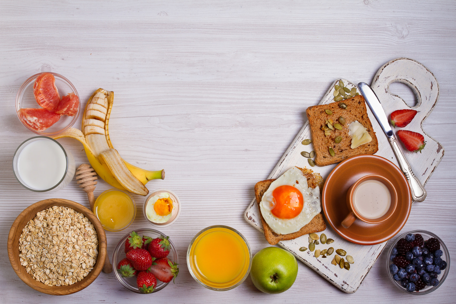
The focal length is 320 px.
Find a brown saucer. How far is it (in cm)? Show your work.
Location: (341, 208)
Edge pixels: (346, 159), (383, 241)
Size in pixels = √((383 - 346)² + (241 - 159)²) = 90 px
True size ≈ 14.7 cm
Distance = focal length × true size / size in pixels = 320 × 14.7 / 90 = 52.3 cm
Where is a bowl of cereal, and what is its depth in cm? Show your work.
Location: (57, 246)
Edge pixels: (9, 231), (103, 262)
Size in pixels = √((103 - 9)² + (262 - 231)²) = 99 px
True size ≈ 15.3 cm
Distance = focal length × true size / size in pixels = 320 × 15.3 / 99 = 49.5 cm
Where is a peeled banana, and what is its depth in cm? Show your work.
Location: (105, 147)
Edge pixels: (85, 109), (142, 195)
Size in pixels = √((142 - 85)² + (195 - 109)²) = 103 px
True size ≈ 17.1 cm
Distance = focal length × true size / size in pixels = 320 × 17.1 / 103 = 53.1 cm
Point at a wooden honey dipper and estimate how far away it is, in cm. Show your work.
Location: (88, 187)
Edge pixels: (83, 163), (109, 273)
Size in pixels = √((109 - 83)² + (273 - 163)²) = 113 px
True size ≈ 18.8 cm
Distance = focal length × true size / size in pixels = 320 × 18.8 / 113 = 53.2 cm
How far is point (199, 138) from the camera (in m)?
0.562
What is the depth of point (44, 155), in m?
0.503
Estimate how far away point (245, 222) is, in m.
0.551
